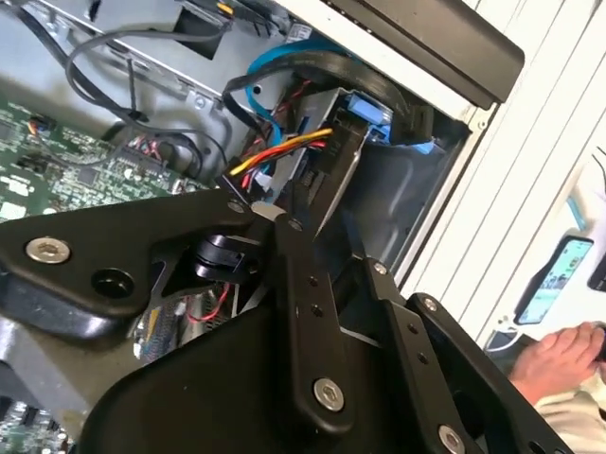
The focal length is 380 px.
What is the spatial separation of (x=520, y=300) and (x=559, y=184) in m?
0.234

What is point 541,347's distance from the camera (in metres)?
0.662

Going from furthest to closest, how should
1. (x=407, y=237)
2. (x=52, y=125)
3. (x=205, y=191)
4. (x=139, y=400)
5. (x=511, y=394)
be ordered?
(x=52, y=125)
(x=407, y=237)
(x=205, y=191)
(x=511, y=394)
(x=139, y=400)

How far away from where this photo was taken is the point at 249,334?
7.8 centimetres

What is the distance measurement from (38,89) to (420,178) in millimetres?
273

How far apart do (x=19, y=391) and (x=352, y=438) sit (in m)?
0.063

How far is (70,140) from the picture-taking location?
0.887ft

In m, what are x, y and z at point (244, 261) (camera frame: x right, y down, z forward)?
(-0.016, 0.010, 0.106)

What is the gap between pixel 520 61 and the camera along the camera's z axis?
180 millimetres

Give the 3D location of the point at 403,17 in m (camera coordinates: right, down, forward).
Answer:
(0.043, -0.089, 0.158)

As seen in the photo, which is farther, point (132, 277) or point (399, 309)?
point (399, 309)

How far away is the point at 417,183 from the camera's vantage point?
0.218 metres

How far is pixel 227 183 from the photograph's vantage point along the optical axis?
16.7 cm

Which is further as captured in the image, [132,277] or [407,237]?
[407,237]

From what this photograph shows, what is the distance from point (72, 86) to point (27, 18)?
6.1cm

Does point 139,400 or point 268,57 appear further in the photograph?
point 268,57

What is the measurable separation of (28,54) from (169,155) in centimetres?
11.4

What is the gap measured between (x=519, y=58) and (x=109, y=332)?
0.207 metres

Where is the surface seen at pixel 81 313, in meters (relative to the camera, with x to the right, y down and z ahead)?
(-0.036, 0.014, 0.061)

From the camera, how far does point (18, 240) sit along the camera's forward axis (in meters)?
0.065

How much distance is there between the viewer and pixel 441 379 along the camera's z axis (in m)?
0.079

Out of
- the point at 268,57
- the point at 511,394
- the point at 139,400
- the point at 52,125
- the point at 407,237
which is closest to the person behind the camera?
the point at 139,400

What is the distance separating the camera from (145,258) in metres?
0.075
